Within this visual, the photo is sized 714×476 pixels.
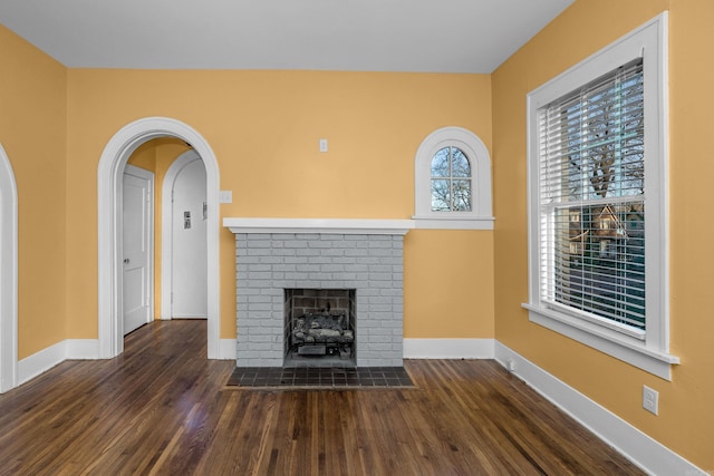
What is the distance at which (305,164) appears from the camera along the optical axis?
362 centimetres

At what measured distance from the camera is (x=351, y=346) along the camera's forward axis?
368cm

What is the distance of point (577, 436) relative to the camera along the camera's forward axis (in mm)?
2289

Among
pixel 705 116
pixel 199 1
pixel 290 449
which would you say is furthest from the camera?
pixel 199 1

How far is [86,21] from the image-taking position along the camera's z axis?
2.78 meters

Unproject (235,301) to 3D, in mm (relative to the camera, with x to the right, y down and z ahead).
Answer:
(-1114, 585, 3592)

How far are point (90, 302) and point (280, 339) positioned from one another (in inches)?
70.9

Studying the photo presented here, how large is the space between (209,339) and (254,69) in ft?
8.26

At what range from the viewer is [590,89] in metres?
2.43

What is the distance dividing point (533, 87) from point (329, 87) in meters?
1.74

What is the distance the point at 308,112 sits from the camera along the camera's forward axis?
361 centimetres

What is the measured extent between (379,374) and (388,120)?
2.27 metres

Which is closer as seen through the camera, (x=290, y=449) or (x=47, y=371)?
(x=290, y=449)

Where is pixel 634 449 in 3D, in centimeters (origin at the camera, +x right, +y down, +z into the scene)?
(146, 112, 205)

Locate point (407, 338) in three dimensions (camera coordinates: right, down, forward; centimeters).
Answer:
(48, 94, 366)

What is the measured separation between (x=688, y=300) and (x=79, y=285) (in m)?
4.43

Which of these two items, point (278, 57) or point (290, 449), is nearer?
point (290, 449)

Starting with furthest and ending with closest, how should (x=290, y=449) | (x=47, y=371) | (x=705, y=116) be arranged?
(x=47, y=371) > (x=290, y=449) > (x=705, y=116)

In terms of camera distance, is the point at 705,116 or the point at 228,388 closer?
the point at 705,116

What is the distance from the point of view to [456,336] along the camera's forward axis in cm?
367

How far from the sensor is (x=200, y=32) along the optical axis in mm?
2922

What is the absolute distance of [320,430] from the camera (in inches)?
92.5

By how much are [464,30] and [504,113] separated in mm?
848
